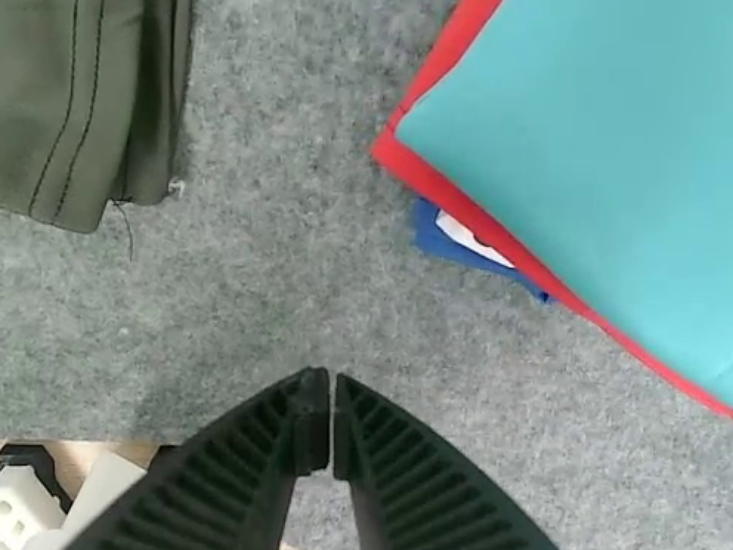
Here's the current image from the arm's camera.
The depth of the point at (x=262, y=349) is twenty-four centimetres.
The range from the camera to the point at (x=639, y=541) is twenty-eight centimetres.
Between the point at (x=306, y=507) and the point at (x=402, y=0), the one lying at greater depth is the point at (x=306, y=507).
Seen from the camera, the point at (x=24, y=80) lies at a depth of twenty-one centimetres.
